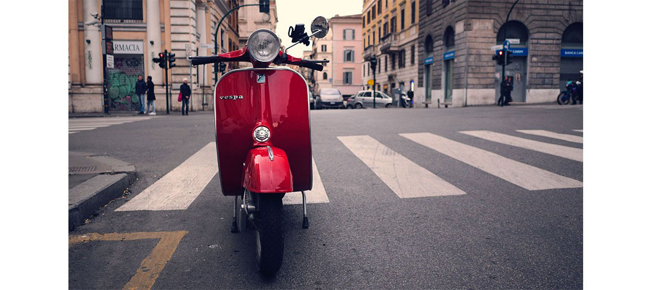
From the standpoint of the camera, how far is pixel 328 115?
15.5 m

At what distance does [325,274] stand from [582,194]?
299 cm

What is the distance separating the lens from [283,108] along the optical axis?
3088mm

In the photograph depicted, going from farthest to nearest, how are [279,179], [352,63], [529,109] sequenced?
[352,63] > [529,109] > [279,179]

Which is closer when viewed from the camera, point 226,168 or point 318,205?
point 226,168

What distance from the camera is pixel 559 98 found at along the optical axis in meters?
24.1

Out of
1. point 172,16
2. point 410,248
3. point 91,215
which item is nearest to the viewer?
point 410,248

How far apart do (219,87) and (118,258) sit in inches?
48.2

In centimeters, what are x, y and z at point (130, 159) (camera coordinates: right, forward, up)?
(-263, 637, -19)

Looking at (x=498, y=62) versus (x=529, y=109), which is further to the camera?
(x=498, y=62)

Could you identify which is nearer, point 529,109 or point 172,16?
point 529,109

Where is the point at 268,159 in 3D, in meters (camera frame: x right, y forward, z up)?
(-0.32, 2.67, -0.08)

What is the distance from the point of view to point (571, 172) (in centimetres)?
539

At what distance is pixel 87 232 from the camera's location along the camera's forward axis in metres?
3.36

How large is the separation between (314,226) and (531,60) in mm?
28286

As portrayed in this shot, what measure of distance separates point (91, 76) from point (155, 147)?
1688cm

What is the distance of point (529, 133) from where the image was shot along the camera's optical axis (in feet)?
29.8

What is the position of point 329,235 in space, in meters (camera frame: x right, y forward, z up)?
(0.02, 3.28, -0.63)

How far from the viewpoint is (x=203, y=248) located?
303 centimetres

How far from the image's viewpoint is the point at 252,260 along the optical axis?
281 cm

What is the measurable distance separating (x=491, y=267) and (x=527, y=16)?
28632 mm

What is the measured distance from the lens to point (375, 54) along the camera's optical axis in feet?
167

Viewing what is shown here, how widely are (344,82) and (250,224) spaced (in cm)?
6527
